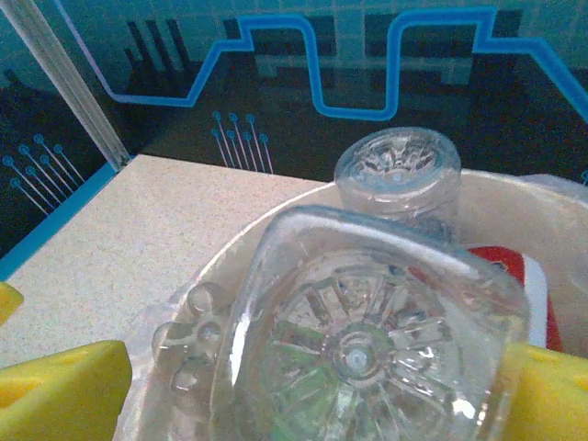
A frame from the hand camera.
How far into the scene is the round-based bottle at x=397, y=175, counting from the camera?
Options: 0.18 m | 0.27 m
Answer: 0.18 m
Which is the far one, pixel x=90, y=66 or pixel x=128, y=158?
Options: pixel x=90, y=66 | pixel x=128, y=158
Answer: pixel x=128, y=158
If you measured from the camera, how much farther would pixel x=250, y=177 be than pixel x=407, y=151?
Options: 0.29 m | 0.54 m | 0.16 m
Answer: 0.54 m
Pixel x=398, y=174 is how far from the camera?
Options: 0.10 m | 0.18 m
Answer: 0.18 m
